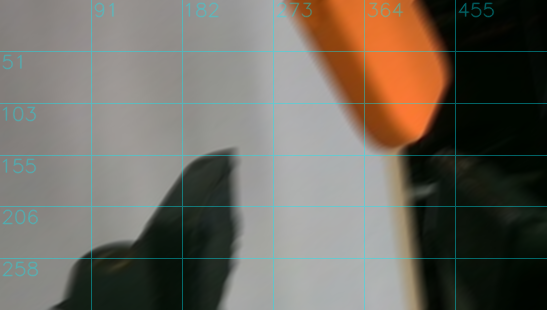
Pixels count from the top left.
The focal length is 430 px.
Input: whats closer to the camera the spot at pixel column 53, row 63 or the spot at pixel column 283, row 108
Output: The spot at pixel column 53, row 63
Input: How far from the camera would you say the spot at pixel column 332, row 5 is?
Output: About 10.4 cm
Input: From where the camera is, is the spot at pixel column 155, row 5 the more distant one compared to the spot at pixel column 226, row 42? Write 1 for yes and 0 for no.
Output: 0
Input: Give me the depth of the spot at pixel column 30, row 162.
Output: About 17.6 cm
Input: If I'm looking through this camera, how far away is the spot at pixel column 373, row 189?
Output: About 40.7 cm
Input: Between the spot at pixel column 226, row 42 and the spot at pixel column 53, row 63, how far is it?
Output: About 11.7 cm
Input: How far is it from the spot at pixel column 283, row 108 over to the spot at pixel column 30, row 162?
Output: About 18.0 cm
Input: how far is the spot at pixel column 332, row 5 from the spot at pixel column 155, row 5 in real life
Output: About 16.5 cm
